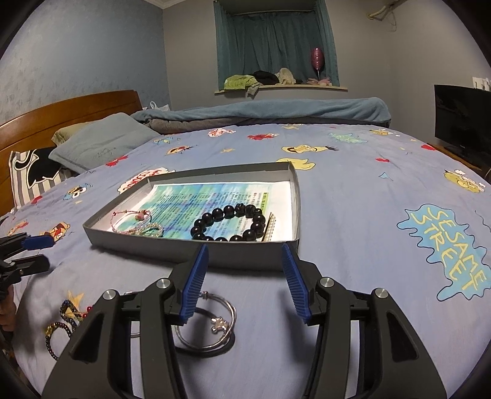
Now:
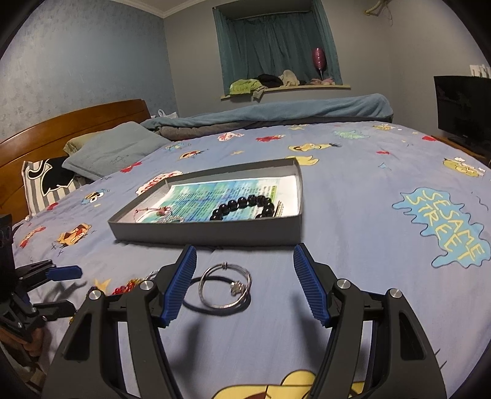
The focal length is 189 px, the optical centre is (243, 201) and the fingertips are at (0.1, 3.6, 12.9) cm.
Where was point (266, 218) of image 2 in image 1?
[258, 240]
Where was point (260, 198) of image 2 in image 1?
[250, 207]
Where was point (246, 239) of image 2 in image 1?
[232, 262]
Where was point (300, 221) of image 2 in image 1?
[297, 244]
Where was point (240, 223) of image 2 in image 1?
[227, 245]
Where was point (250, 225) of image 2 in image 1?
[239, 248]
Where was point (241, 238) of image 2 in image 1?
[227, 260]
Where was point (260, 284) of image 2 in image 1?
[246, 318]
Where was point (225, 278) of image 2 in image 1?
[205, 310]
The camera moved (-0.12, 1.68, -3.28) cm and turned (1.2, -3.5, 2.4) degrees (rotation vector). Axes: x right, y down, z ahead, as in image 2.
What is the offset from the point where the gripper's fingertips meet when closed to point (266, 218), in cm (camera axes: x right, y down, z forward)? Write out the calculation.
In image 1: (258, 240)
Lens distortion: small
Corrected for the turn = (258, 240) rotated by (-1.2, 3.5, -2.4) degrees = (272, 244)
Parallax in y = 244 - 218 = 26 px
Pixels from centre = 244 - 201 = 43 px
Depth = (focal length × move down - pixels from centre × move ahead) / parallax = (189 × 1.68 - 43 × (-3.28)) / 26 = (317.52 - (-141.04)) / 26 = 458.56 / 26 = 17.6 cm
Right of the camera = (x - centre x) × depth / focal length = (266 - 243) × 17.6 / 189 = 2.1 cm
Down from the camera = (y - centre y) × depth / focal length = (218 - 201) × 17.6 / 189 = 1.6 cm
From the fingertips = (right, down, depth) - fingertips = (2.1, 1.6, 17.6) - (0.1, 3.6, 12.9) = (2.0, -2.0, 4.7) cm
If I closed now, would that point be between the fingertips? no
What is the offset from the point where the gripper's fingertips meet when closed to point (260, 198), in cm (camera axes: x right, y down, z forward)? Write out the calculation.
In image 1: (250, 207)
Lens distortion: too large to triangulate
Depth by eye ≈ 26.4 cm
Right of the camera = (x - centre x) × depth / focal length = (260 - 243) × 26.4 / 189 = 2.4 cm
Down from the camera = (y - centre y) × depth / focal length = (198 - 201) × 26.4 / 189 = -0.4 cm
From the fingertips = (right, down, depth) - fingertips = (2.4, -0.4, 26.4) - (0.1, 3.6, 12.9) = (2.3, -4.0, 13.5) cm
If I closed now, would that point be between the fingertips? no
